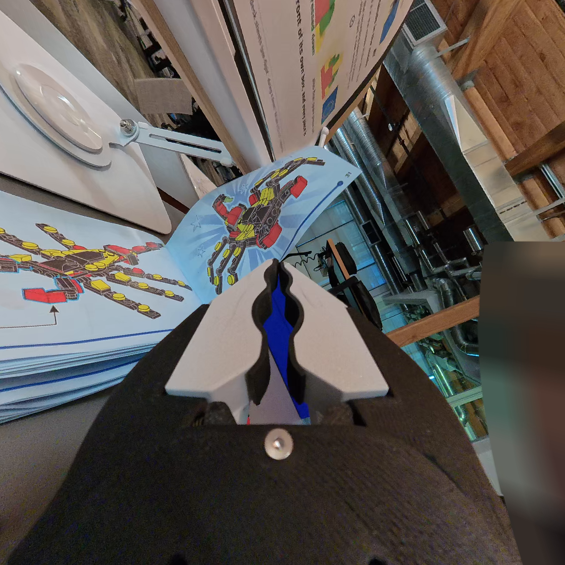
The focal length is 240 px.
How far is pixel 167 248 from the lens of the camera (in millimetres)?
202

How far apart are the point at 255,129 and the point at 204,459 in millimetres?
177

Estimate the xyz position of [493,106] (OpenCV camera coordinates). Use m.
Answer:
(2.364, -1.978, 2.662)

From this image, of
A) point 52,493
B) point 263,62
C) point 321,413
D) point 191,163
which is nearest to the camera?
point 321,413

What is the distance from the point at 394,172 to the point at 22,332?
5612 millimetres

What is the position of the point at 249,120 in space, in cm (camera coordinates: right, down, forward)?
(-2.1, -10.2, 14.9)

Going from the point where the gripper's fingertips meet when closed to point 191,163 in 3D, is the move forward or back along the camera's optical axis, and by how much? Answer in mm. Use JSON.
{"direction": "forward", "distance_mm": 362}

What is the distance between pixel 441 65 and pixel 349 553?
3.406 m

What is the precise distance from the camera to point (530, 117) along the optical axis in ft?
7.759

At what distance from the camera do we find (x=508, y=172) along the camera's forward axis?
2.190 m

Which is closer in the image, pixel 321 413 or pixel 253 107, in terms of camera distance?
pixel 321 413

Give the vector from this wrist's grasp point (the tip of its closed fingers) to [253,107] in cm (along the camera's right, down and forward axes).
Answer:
(-2.0, -10.3, 0.7)

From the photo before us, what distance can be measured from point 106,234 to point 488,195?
2974 mm

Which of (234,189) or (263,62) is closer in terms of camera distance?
(263,62)

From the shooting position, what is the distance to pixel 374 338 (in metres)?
0.081

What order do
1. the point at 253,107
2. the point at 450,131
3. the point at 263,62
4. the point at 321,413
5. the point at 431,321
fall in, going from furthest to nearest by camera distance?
the point at 431,321 → the point at 450,131 → the point at 253,107 → the point at 263,62 → the point at 321,413

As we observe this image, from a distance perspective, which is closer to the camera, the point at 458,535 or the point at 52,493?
the point at 458,535

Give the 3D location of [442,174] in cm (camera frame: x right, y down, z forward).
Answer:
(253.6, -171.8, 376.5)

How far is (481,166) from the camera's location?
2.214 meters

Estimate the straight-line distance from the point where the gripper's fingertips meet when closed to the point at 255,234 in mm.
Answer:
27

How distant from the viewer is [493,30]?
2205 mm

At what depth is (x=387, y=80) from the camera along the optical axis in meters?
3.912

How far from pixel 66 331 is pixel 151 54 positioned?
489.1 cm

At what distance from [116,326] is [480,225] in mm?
3198

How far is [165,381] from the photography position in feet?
0.218

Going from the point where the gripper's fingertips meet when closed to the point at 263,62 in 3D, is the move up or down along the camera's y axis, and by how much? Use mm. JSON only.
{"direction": "up", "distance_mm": 114}

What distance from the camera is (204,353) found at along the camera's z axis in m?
0.075
